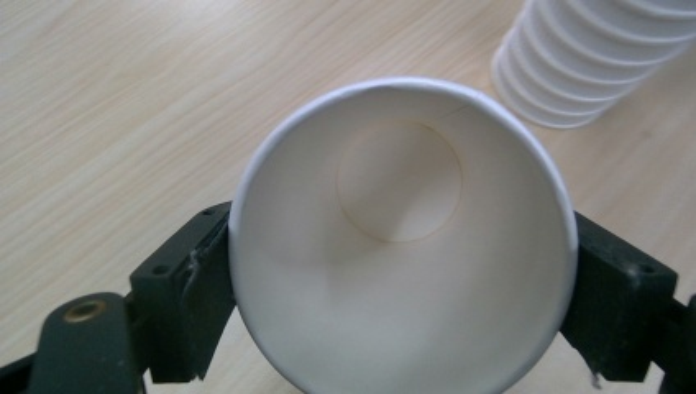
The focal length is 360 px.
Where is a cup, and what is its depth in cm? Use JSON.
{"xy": [404, 237], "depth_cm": 13.8}
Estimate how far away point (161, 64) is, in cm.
24.0
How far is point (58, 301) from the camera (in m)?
0.191
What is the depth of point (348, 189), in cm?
13.1
